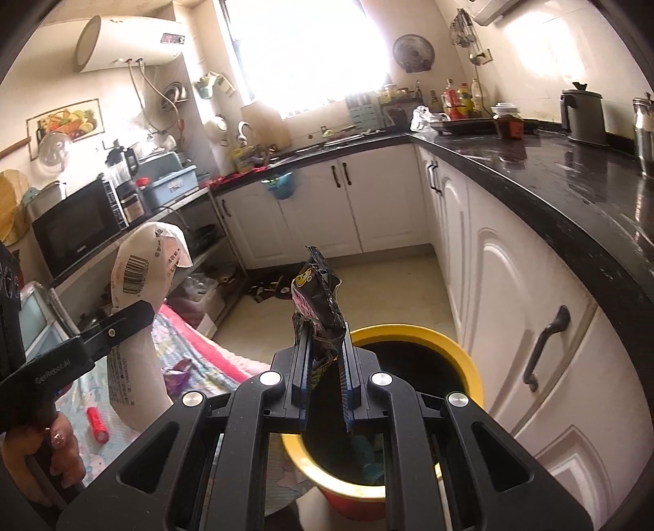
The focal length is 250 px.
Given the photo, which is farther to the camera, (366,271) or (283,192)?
(366,271)

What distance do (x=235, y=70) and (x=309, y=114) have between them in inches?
31.17

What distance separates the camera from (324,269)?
0.11m

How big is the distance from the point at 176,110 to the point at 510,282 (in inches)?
78.09

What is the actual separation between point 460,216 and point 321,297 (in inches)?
22.71

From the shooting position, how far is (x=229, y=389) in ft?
0.97

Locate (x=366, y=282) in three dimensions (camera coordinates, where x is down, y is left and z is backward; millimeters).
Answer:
(77, -234, -1407)

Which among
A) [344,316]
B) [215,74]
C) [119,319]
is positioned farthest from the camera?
[215,74]

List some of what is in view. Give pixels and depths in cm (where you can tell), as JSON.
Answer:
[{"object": "dark snack wrapper", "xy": [319, 302], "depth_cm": 10.7}, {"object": "black counter", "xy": [572, 176]}, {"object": "yellow trash bin", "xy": [462, 368], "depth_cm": 27.9}]

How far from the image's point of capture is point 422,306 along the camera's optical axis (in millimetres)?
1109

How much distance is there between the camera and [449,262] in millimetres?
873

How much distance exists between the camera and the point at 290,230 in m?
1.52

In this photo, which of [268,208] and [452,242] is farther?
[268,208]

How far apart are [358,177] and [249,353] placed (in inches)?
41.88

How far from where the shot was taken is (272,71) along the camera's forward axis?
1.51 m

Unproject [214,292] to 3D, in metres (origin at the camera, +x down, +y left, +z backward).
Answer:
(0.141, 0.640, -1.356)

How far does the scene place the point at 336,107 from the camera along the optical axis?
153.2 centimetres

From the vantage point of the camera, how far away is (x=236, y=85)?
154.0cm
